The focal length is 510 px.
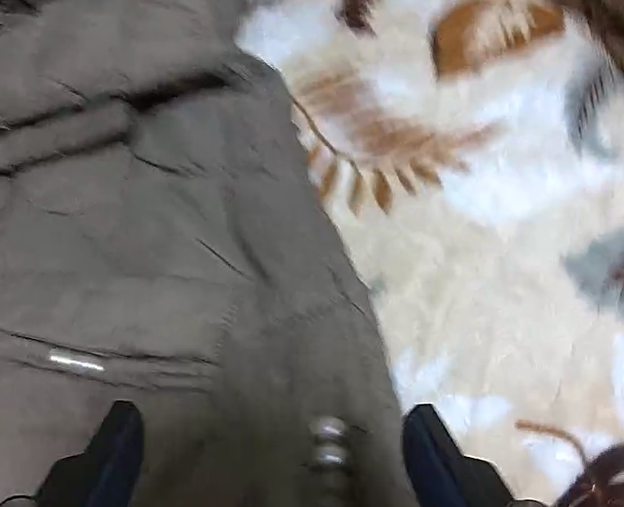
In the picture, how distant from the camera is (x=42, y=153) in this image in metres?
0.309

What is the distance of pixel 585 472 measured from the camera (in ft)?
0.582

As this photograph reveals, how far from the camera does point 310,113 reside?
1.140 feet

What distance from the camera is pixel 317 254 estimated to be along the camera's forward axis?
21.3 centimetres

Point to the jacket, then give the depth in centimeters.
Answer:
(52,271), 24.5 centimeters

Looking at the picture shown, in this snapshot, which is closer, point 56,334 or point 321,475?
point 321,475

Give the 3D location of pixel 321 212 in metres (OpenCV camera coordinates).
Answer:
(0.005, -0.019, 0.235)

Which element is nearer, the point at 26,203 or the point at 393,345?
the point at 393,345

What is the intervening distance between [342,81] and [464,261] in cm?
18.1

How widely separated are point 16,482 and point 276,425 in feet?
0.396

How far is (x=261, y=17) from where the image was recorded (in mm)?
439

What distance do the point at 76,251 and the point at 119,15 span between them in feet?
0.668

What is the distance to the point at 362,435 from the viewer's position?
167mm

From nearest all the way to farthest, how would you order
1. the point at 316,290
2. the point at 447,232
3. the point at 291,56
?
the point at 316,290 < the point at 447,232 < the point at 291,56

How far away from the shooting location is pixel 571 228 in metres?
0.255

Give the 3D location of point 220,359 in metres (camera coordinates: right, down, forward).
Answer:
(-0.037, 0.043, 0.198)

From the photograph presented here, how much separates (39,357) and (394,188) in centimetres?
21.3

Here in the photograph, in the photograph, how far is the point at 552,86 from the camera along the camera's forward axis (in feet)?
1.087
